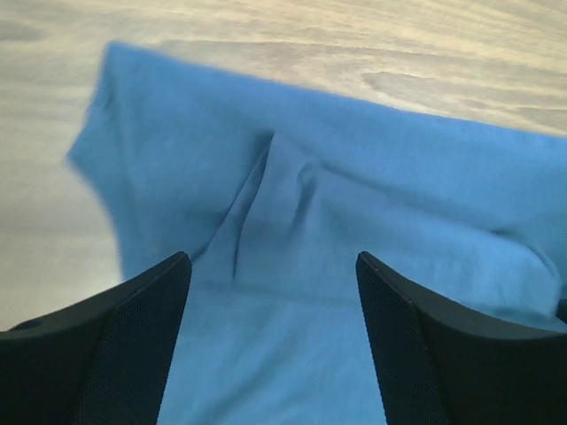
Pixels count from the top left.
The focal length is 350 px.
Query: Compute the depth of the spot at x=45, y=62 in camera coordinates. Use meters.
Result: 0.177m, roughly.
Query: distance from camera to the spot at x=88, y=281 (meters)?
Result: Its depth is about 0.200m.
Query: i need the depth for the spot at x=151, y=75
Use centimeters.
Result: Estimated at 18.7cm.
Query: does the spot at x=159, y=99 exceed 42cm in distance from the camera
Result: no
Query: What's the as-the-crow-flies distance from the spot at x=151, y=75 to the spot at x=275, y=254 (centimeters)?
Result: I'd say 12.2cm.
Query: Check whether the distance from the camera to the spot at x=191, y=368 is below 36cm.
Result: yes
